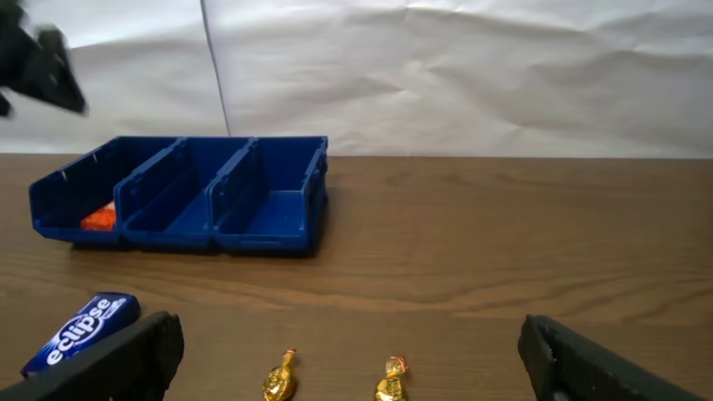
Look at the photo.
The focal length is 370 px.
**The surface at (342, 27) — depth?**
It's roughly 50.8 centimeters from the lens.

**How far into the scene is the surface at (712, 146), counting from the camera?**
Looks like 54.8 centimeters.

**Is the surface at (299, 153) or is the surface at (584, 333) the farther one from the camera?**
The surface at (299, 153) is further away.

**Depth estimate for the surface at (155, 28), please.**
I'd say 53.2 centimeters.

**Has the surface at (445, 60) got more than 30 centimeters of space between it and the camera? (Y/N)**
Y.

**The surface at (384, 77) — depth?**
Roughly 53.7 centimeters from the viewpoint.

